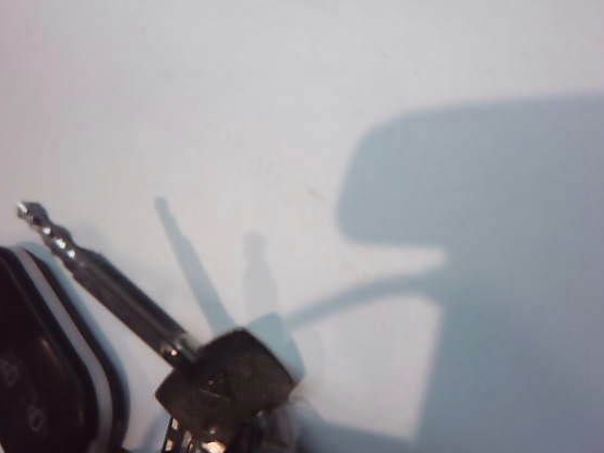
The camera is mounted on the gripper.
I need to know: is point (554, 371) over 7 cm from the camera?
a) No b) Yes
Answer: b)
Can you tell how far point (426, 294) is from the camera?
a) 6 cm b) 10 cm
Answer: b)
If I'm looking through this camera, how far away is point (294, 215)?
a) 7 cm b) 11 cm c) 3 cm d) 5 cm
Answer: b)
